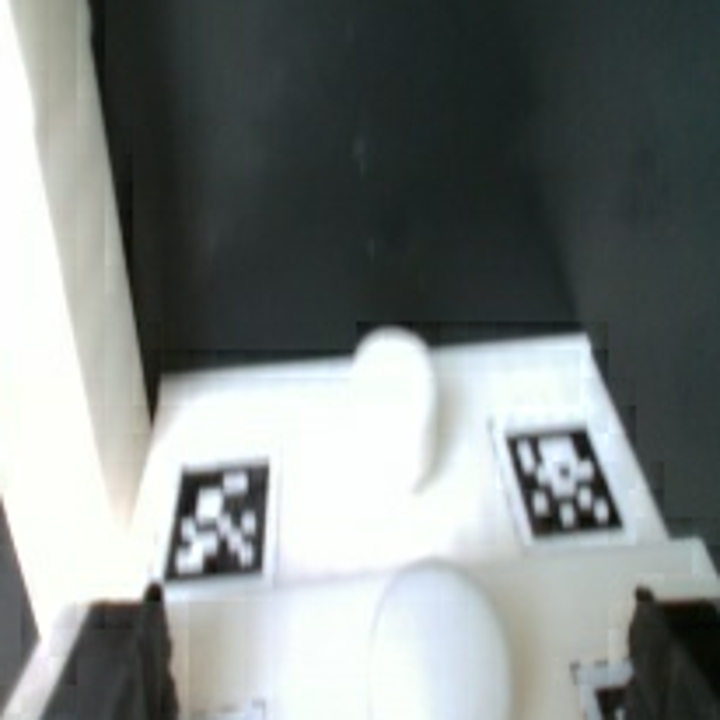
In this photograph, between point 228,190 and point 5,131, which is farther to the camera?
point 228,190

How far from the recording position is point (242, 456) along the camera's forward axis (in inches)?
5.16

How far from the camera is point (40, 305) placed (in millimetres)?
102

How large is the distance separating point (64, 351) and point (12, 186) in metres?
0.020

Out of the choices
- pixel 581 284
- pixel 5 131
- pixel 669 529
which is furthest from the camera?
pixel 669 529

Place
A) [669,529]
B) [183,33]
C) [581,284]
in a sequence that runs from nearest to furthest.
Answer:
[183,33], [581,284], [669,529]

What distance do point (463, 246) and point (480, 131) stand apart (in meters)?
0.017

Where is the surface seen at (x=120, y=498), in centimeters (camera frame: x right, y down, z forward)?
(-5.4, 1.7, 12.5)

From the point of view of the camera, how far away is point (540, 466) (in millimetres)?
128

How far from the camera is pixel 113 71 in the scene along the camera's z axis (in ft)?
0.385

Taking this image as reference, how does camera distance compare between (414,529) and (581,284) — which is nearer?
(414,529)

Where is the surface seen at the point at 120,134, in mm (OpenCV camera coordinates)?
(-53, -28, 122)

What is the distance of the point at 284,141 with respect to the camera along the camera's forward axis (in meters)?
0.126

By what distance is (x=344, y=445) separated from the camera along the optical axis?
132 mm

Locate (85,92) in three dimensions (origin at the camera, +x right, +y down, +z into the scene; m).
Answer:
(-0.055, -0.030, 0.111)

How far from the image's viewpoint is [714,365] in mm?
158

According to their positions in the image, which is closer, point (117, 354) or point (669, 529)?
point (117, 354)

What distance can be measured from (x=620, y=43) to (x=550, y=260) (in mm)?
33

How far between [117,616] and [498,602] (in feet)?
0.226

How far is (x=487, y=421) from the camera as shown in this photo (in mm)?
135

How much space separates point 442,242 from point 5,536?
128mm

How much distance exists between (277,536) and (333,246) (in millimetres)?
42

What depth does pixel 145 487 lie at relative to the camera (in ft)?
0.421
